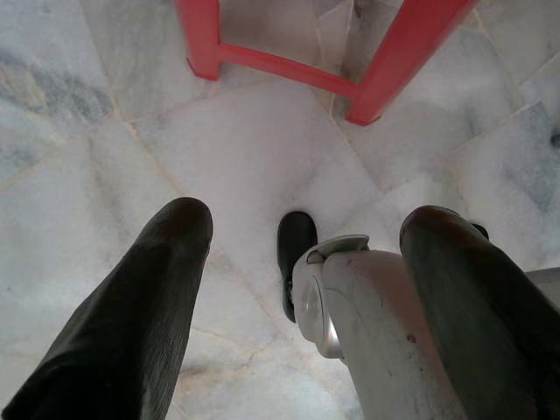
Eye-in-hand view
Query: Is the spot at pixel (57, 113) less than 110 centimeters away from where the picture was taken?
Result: yes
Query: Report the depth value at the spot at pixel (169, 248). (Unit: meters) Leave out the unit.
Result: 0.075
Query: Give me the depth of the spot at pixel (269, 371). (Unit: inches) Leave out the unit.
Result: 24.9
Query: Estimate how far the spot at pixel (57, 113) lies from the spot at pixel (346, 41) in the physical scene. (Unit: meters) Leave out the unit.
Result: 0.499
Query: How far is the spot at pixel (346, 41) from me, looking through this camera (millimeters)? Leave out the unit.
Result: 601
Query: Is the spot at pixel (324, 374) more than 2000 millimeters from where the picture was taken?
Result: no
